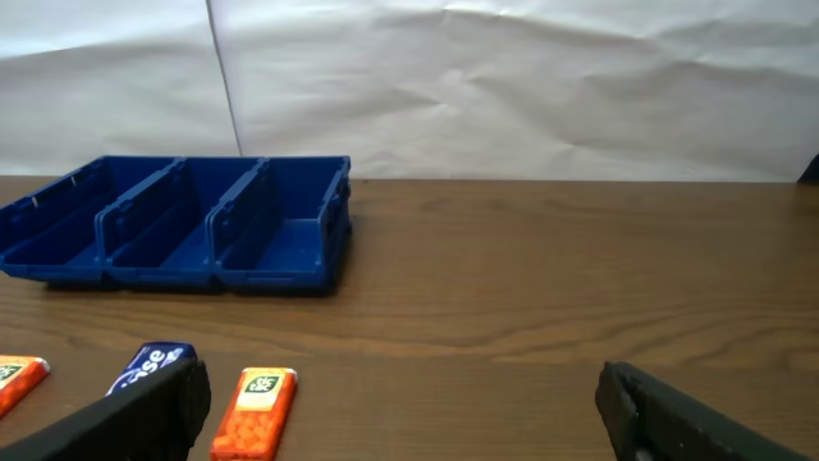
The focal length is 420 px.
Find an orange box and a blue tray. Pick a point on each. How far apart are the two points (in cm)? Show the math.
Orange box: pixel (248, 434), depth ≈ 24.9 cm
Blue tray: pixel (146, 222), depth ≈ 40.7 cm
Gap in the image plane ≈ 20.7 cm
Depth gap = 40.7 − 24.9 = 15.8 cm
Distance = √(gap in the image plane² + depth gap²) = √(20.7² + 15.8²) = 26.0 cm
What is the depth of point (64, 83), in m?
0.569
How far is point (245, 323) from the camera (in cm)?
35.5
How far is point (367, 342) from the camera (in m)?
0.334
